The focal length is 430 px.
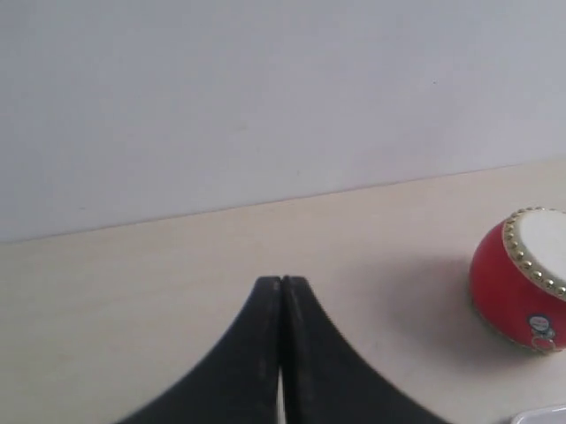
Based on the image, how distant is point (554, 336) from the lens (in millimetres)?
425

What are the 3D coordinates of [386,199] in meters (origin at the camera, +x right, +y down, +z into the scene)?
(0.152, 0.010, 0.625)

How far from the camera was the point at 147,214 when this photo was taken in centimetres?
52.8

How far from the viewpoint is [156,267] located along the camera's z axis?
1.609ft

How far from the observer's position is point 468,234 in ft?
1.944

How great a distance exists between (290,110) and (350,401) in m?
0.444

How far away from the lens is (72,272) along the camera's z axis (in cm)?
47.2

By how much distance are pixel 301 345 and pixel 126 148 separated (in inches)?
16.15

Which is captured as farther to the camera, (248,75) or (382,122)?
(382,122)

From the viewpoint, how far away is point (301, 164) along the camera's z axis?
21.97 inches

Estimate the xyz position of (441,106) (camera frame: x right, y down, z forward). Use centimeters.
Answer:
(20.8, -11.2, 56.8)

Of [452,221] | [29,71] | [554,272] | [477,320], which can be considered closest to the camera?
[29,71]

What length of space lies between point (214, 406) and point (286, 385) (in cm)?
4.0

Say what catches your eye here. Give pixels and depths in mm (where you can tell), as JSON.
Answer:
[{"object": "tray", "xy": [544, 415]}, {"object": "drum", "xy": [513, 283], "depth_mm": 435}]

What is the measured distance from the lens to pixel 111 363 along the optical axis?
16.06 inches

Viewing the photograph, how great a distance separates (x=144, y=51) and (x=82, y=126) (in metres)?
0.096

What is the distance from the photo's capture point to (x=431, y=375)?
43.8 cm

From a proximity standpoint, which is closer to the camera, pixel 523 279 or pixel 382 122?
pixel 523 279
